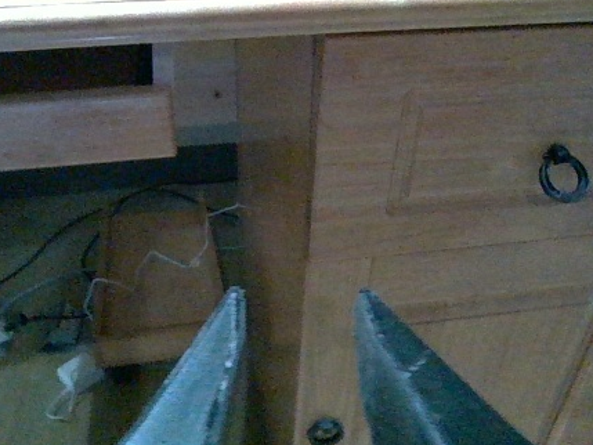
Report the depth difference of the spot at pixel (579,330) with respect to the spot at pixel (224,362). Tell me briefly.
518 mm, approximately.
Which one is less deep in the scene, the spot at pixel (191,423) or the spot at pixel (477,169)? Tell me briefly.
The spot at pixel (191,423), I think.
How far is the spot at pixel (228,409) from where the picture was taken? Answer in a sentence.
It's roughly 75 mm from the lens.
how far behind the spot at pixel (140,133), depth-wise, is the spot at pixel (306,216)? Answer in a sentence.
It's 101 mm deeper.
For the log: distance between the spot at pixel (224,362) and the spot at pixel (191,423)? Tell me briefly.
Around 12 mm, point to point.
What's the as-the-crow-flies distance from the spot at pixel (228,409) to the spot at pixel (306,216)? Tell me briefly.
Around 372 mm.
